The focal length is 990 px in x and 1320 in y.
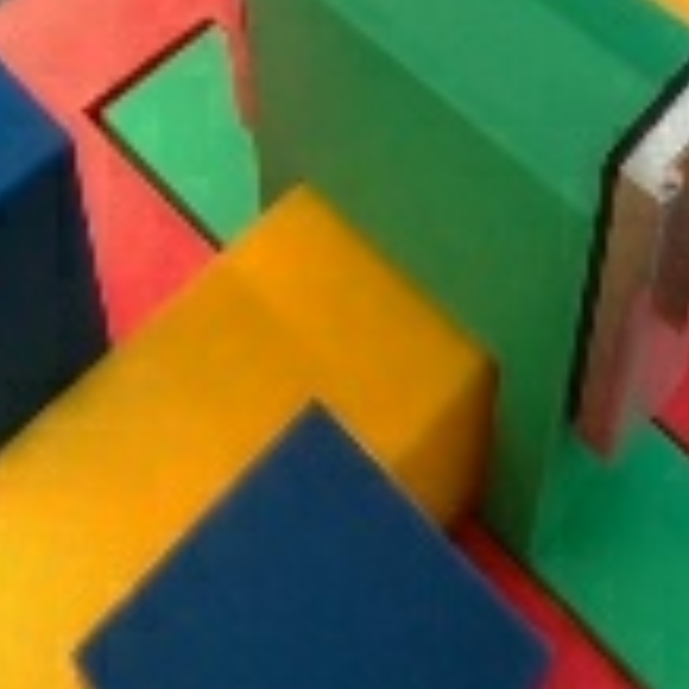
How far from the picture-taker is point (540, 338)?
12.4cm

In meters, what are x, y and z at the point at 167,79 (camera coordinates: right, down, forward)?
(-0.035, -0.040, 0.204)

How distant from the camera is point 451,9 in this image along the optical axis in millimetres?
127

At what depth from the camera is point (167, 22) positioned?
216 millimetres

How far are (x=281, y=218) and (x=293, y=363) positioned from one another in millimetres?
21

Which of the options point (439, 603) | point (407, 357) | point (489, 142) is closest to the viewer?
point (439, 603)

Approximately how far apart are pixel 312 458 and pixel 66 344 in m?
0.051

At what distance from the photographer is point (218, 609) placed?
8.7cm

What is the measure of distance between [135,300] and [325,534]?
95 millimetres

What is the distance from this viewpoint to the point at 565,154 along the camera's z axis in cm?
11.3

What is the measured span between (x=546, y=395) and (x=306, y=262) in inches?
1.50

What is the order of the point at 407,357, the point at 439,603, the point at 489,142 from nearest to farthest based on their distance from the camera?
the point at 439,603 < the point at 489,142 < the point at 407,357

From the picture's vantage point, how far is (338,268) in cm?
14.3

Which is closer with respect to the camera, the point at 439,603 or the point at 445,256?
the point at 439,603

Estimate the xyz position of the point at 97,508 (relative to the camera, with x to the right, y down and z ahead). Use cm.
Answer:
(-3.0, 1.5, 12.3)

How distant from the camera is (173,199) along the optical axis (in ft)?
0.623

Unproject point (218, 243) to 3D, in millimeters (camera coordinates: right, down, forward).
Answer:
(-23, -14, 183)

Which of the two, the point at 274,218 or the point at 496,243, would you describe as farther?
the point at 274,218

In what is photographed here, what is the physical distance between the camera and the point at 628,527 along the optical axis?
0.151 metres

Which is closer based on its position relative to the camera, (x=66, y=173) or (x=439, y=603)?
(x=439, y=603)

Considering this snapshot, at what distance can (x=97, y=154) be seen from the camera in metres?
0.194
